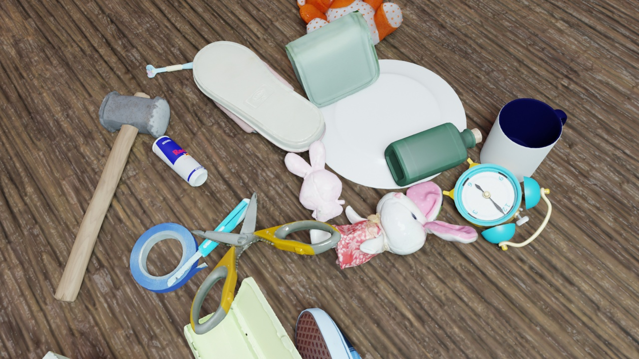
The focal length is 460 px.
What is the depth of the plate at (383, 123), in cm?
70.8
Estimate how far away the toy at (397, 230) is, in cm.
58.9
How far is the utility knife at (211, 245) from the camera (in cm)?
62.0
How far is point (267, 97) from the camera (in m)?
0.691
